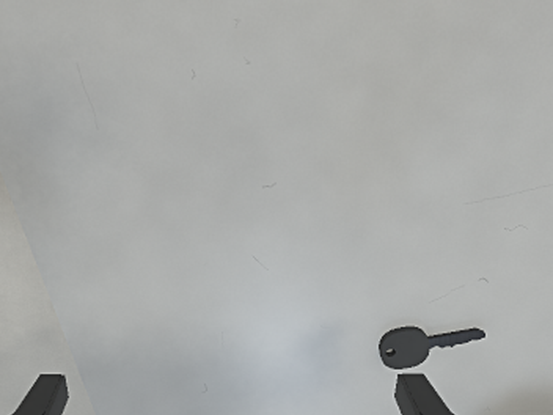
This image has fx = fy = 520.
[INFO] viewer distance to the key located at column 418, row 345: 21.8 cm
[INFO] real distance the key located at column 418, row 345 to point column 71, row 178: 15.0 cm
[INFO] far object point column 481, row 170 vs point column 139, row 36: point column 481, row 170
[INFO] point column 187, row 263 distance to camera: 19.4 cm
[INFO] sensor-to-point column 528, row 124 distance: 18.7 cm
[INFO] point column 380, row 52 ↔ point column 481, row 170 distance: 5.6 cm
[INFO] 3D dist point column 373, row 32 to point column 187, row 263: 10.0 cm
